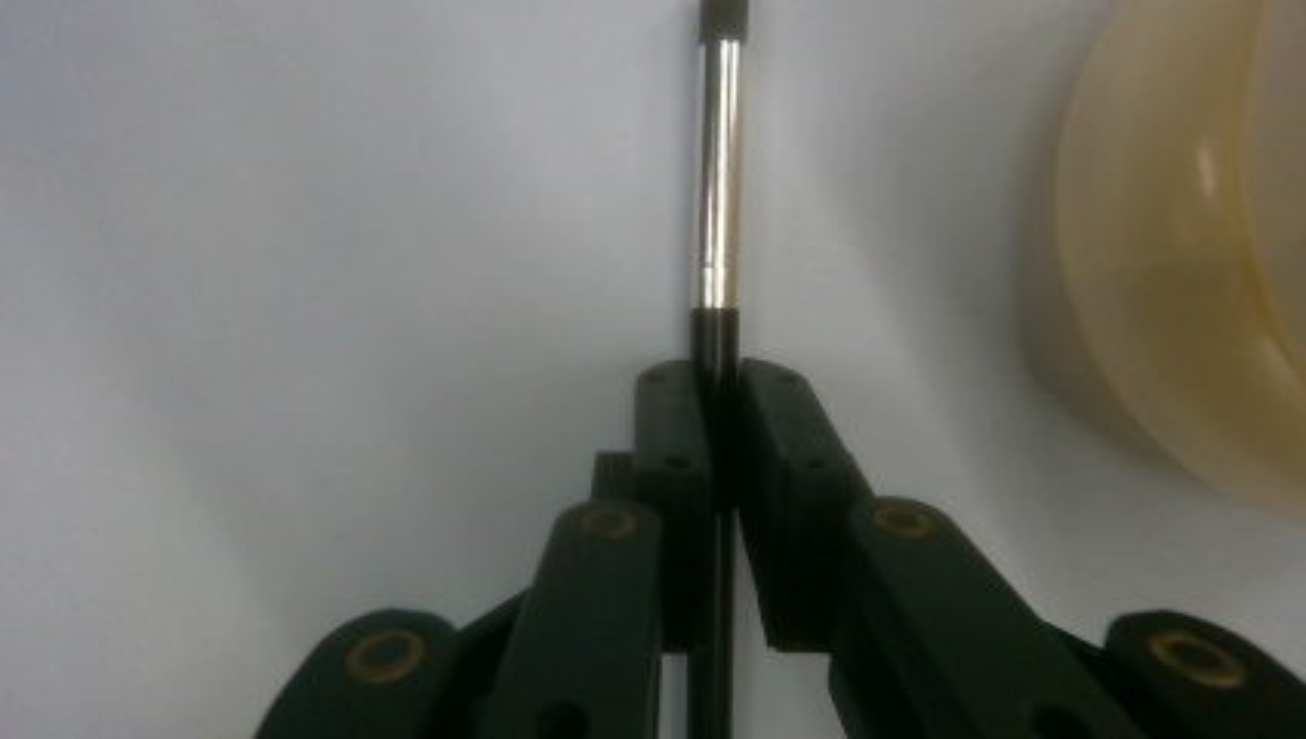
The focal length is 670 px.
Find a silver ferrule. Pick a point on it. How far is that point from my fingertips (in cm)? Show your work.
Where the fingertips would meet: pixel (704, 408), depth ≈ 11.2 cm
Silver ferrule: pixel (722, 146), depth ≈ 10.7 cm
Forward = object depth - fingertip depth = 10.7 - 11.2 = -0.5 cm
Right of the fingertips ≈ 0.2 cm
Down from the fingertips ≈ -4.2 cm
Distance = √(forward² + right² + down²) = √((-0.5)² + 0.2² + (-4.2)²) = 4.2 cm
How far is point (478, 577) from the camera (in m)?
0.113
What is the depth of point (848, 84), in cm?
11.1
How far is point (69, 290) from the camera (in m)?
0.108
